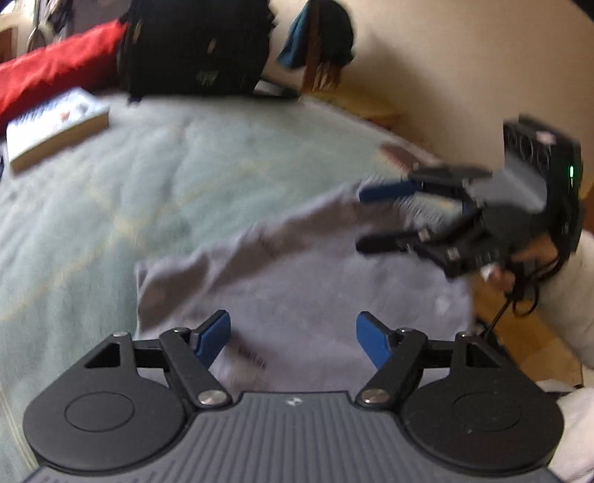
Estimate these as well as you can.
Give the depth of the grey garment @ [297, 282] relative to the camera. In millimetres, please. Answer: 205 millimetres
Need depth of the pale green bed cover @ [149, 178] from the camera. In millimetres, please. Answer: 272 millimetres
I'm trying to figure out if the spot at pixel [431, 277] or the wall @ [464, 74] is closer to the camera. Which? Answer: The spot at pixel [431, 277]
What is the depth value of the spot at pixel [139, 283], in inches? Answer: 7.0 inches
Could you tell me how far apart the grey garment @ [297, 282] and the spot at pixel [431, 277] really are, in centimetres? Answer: 14.4 centimetres
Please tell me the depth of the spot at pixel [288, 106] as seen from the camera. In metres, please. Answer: 0.590 metres
